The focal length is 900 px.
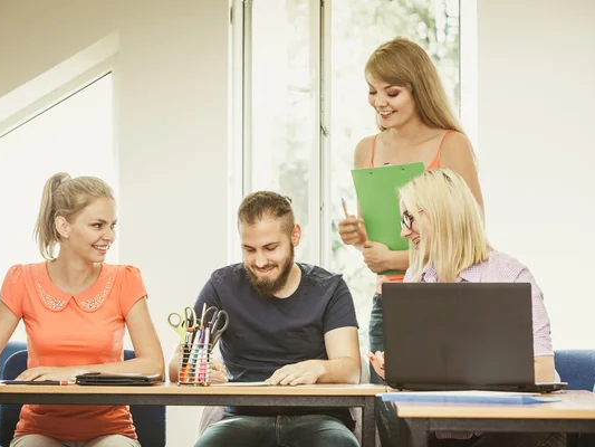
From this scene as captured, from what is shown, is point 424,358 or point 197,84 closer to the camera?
point 424,358

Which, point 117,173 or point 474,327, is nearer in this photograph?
point 474,327

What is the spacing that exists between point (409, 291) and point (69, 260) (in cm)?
139

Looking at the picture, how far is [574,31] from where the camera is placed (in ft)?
15.5

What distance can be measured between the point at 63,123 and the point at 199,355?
115 inches

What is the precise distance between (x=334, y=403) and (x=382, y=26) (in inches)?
121

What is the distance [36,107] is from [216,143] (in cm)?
113

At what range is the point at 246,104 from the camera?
16.1 ft

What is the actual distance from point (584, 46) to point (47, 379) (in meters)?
3.36

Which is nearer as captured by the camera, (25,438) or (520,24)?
(25,438)

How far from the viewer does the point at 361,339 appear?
4964 millimetres

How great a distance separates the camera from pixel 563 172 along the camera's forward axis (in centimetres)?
467

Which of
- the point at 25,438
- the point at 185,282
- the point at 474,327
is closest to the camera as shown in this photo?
the point at 474,327

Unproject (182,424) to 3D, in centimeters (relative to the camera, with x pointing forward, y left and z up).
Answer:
(455, 58, -102)

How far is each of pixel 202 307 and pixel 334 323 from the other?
1.48 ft

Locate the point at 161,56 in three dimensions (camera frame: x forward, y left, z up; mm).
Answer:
(4681, 711, 871)

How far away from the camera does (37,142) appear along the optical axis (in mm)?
5080

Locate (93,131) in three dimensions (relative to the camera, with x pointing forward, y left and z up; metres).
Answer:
(5.06, 1.15, 0.52)

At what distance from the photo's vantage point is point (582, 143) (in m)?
4.68

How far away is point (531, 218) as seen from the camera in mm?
4644

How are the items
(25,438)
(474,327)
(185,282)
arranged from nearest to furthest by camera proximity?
1. (474,327)
2. (25,438)
3. (185,282)

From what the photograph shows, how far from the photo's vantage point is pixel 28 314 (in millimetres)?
3029

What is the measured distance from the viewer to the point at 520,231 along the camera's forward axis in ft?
15.2
